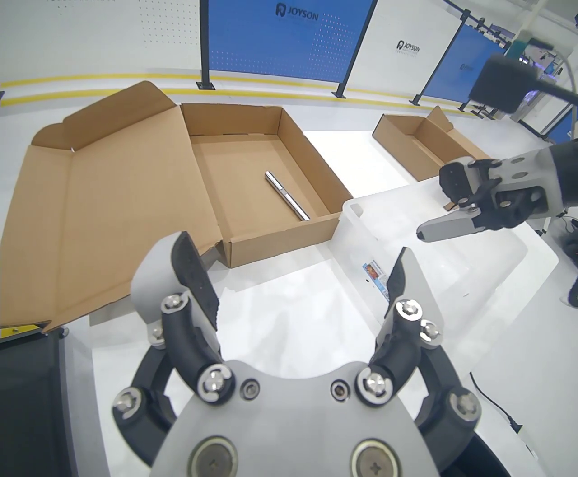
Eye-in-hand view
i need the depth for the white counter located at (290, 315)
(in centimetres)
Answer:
28.0cm.
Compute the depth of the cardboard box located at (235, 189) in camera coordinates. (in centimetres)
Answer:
38.7cm from the camera.
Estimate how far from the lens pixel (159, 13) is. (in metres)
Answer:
1.311m, roughly.
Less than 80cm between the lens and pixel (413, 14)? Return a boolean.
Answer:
false
